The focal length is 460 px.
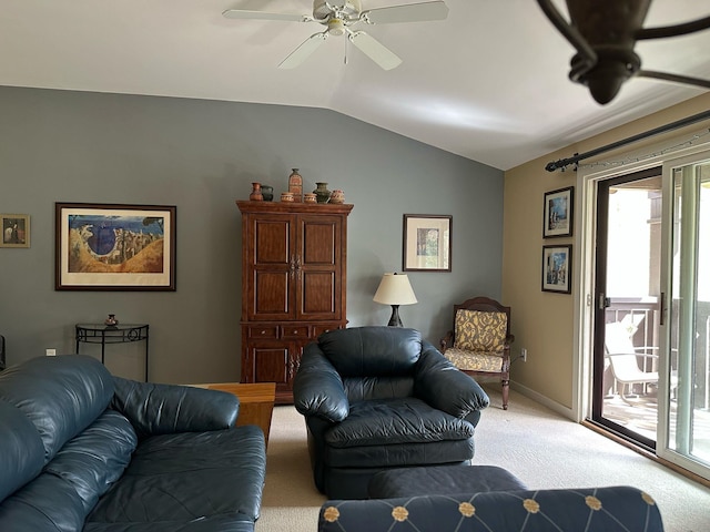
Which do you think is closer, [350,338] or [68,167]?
[350,338]

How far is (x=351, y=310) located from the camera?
478cm

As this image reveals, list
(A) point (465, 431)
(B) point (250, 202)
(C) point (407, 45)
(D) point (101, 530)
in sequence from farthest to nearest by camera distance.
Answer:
(B) point (250, 202)
(C) point (407, 45)
(A) point (465, 431)
(D) point (101, 530)

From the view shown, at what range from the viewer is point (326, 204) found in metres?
4.23

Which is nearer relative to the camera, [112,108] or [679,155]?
[679,155]

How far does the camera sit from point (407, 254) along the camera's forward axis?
4.89 metres

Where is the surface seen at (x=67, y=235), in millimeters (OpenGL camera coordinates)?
(-2732, 289, -4320)

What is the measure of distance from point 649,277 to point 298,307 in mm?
2938

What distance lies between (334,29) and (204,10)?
3.44 ft

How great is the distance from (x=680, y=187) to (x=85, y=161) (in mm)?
4927

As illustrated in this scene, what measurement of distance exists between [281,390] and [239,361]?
71cm

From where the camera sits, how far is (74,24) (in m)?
3.20

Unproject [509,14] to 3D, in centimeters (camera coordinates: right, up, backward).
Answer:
(86, 140, -254)

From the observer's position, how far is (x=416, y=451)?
8.34 feet

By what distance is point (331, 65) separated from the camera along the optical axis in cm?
374

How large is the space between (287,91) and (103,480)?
3.56 meters

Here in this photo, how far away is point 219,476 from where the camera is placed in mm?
1877

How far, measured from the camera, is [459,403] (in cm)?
262

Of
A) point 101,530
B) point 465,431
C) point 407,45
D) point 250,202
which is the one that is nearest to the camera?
point 101,530

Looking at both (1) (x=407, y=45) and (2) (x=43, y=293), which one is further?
(2) (x=43, y=293)

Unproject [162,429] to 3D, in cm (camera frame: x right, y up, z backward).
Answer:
(-101, -86, -239)

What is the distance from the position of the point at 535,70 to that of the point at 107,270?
4.06m

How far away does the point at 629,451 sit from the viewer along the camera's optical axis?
128 inches
